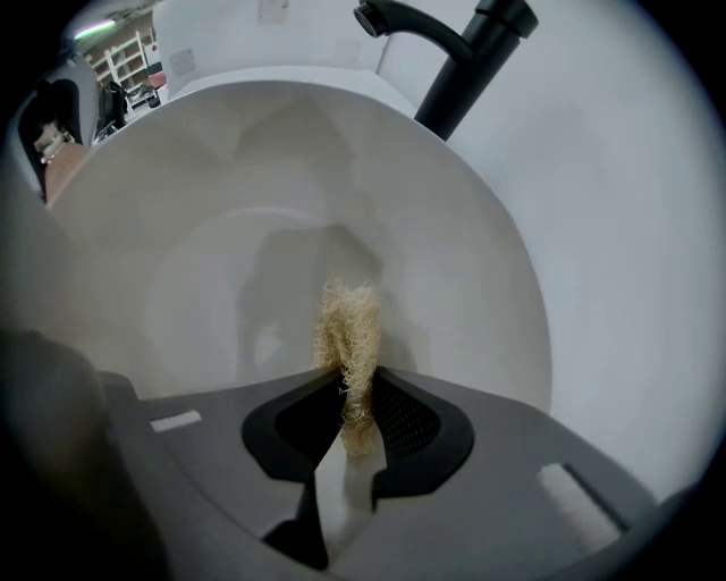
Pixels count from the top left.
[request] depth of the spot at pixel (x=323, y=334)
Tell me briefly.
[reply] That's 111 millimetres.
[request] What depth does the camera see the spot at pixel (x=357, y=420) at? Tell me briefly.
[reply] Depth: 96 millimetres.
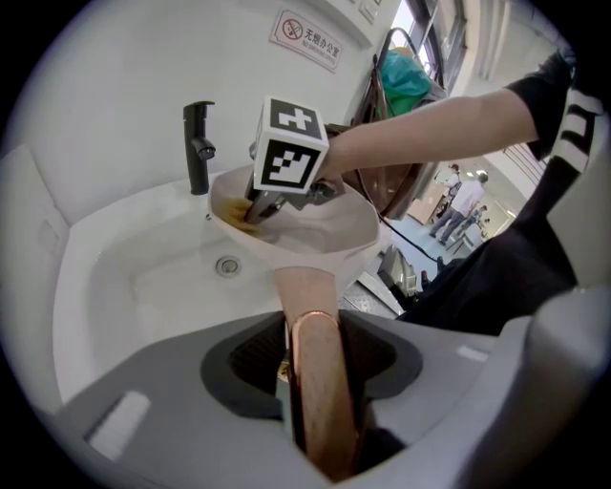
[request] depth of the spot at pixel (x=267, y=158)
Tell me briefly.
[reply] That's 120 millimetres.
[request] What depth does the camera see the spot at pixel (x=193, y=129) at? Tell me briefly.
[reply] Depth: 170 millimetres.
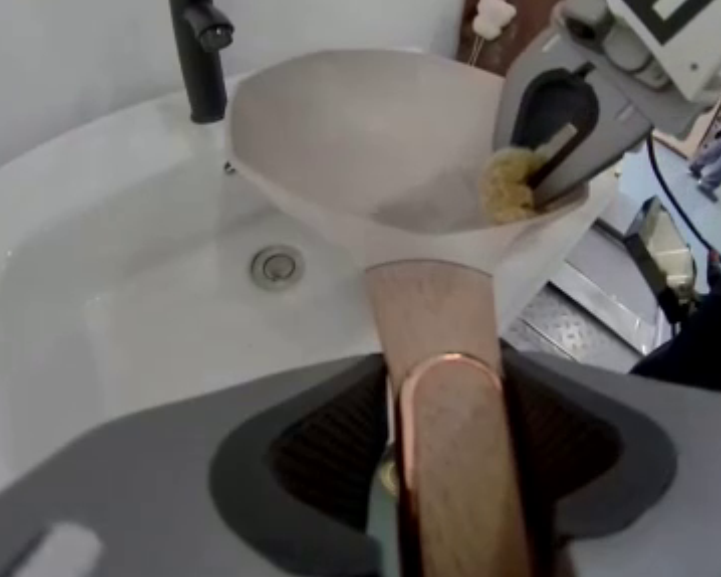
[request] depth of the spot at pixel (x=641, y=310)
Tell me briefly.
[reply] That's 772 millimetres.
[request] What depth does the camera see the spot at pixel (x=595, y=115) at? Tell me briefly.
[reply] Depth: 116 millimetres.
